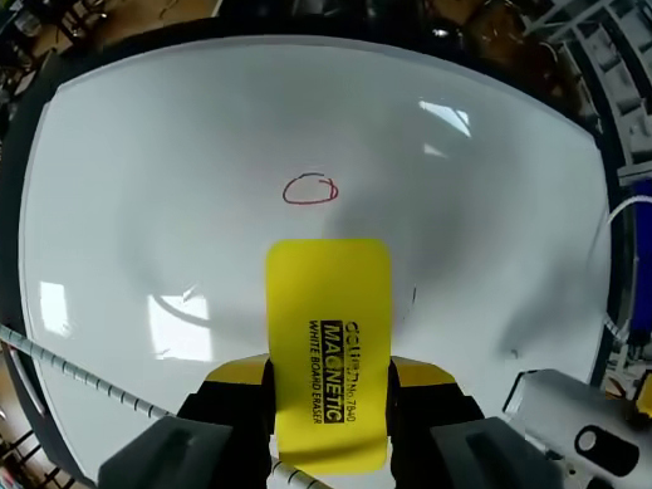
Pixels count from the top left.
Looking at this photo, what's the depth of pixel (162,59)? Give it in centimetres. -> Roughly 18 centimetres
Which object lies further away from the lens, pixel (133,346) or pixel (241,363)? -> Pixel (133,346)
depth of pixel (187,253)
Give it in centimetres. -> Roughly 19 centimetres
